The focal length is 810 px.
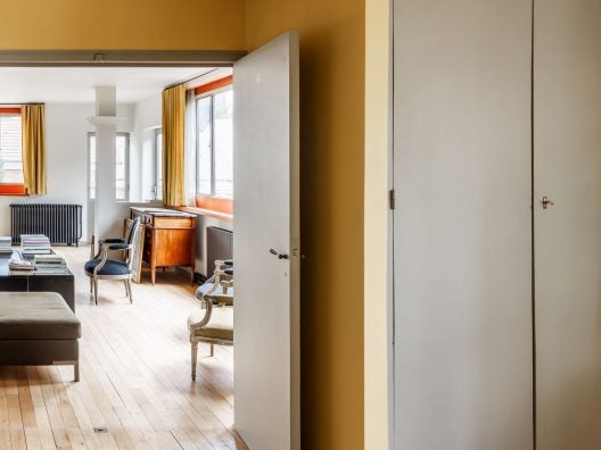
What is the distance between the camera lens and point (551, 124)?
116 inches

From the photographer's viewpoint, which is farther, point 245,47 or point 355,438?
point 245,47

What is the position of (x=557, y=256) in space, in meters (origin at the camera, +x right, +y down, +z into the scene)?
(0.94, 0.11, 2.98)

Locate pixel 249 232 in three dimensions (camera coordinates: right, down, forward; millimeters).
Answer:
(-239, 33, 3844)

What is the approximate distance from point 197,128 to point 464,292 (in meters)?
7.45

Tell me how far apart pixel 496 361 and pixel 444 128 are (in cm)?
87

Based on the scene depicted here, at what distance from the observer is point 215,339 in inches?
202

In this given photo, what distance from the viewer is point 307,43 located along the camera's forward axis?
3.45m

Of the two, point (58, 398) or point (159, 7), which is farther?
point (58, 398)

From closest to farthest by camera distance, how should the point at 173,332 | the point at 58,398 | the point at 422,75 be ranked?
1. the point at 422,75
2. the point at 58,398
3. the point at 173,332

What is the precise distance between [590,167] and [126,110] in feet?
37.5

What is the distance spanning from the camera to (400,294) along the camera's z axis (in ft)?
9.73

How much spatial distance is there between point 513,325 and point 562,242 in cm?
35

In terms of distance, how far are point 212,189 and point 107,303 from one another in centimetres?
208

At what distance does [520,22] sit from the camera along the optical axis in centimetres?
293

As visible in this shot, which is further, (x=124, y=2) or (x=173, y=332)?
(x=173, y=332)

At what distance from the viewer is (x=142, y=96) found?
12.3 m

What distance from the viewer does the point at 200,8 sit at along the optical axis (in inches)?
163

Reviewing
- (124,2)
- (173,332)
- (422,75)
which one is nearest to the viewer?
(422,75)

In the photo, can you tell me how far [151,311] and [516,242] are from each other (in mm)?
5289

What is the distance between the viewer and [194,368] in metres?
5.34

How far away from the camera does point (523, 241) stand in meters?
2.98

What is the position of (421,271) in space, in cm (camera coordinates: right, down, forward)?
(44, 17, 297)
